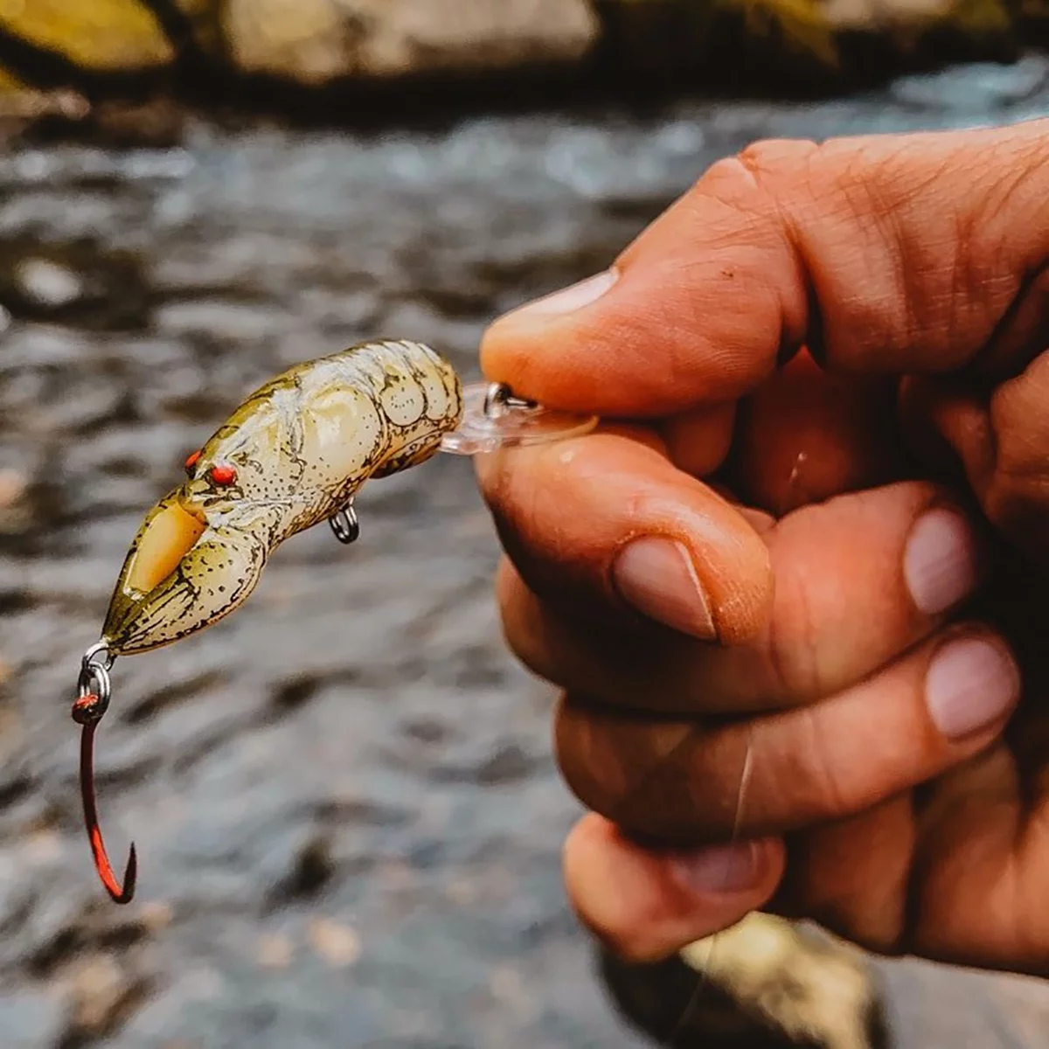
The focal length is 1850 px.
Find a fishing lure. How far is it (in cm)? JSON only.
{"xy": [282, 500], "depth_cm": 20.7}
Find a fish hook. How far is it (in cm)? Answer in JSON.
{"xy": [88, 723], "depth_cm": 19.5}
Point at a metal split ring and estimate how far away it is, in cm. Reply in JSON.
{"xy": [93, 684], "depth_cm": 19.3}
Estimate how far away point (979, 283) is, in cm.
25.6
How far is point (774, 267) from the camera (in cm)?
26.2
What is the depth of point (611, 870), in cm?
30.6
